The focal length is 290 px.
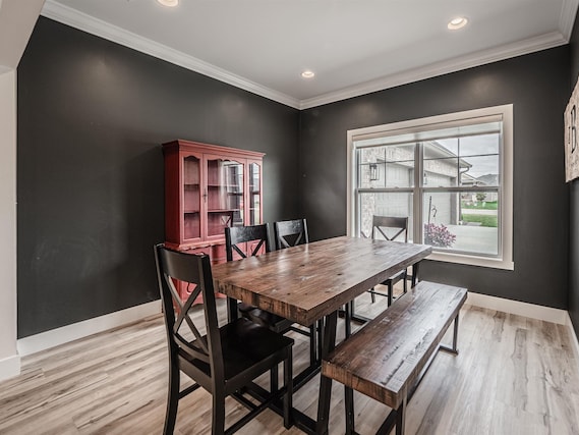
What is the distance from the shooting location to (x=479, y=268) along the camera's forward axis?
10.5 feet

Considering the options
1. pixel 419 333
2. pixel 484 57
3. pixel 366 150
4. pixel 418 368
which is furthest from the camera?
pixel 366 150

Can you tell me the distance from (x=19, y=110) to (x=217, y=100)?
6.04 feet

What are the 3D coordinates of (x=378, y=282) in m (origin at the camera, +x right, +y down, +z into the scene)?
(0.52, 0.38, 1.69)

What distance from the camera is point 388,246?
2.57 meters

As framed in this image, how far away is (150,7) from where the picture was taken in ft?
7.97

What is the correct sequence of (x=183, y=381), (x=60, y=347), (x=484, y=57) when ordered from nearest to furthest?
(x=183, y=381) < (x=60, y=347) < (x=484, y=57)

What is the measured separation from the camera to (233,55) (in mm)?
3200

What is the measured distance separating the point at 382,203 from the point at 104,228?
3.30 metres

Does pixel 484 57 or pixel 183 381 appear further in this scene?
pixel 484 57

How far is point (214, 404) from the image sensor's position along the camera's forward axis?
1.24 meters

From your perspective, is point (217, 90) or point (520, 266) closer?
point (520, 266)

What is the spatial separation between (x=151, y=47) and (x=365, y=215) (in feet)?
10.8

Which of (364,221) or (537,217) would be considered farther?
(364,221)

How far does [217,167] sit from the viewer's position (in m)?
3.37

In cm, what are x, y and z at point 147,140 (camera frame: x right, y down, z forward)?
(-142, -78, 301)

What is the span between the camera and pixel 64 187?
2.53m

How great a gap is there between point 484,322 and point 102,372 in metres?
3.30

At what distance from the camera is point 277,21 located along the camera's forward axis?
2.59 meters

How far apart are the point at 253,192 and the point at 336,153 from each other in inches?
57.2

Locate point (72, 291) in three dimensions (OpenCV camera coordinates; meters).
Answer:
(-1.85, 0.64, 2.59)

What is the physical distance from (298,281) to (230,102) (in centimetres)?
292

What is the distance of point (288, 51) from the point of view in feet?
10.2
